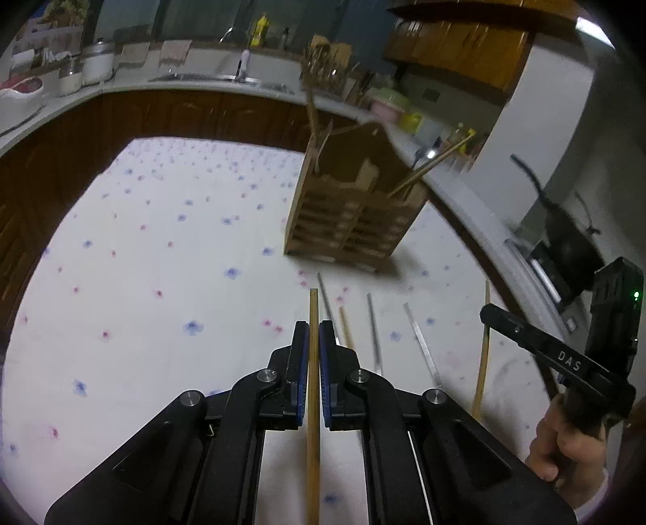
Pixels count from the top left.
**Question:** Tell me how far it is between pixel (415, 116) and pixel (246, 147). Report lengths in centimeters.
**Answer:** 96.4 cm

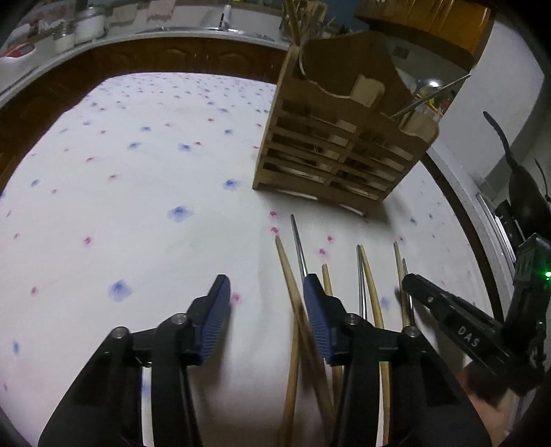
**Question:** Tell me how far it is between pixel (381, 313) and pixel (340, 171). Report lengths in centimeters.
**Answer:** 14.0 cm

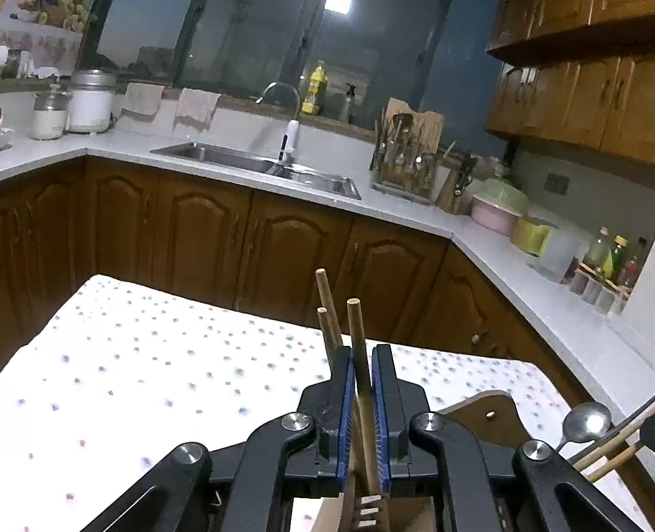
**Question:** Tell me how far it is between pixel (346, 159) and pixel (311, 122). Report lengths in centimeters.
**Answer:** 24.5 cm

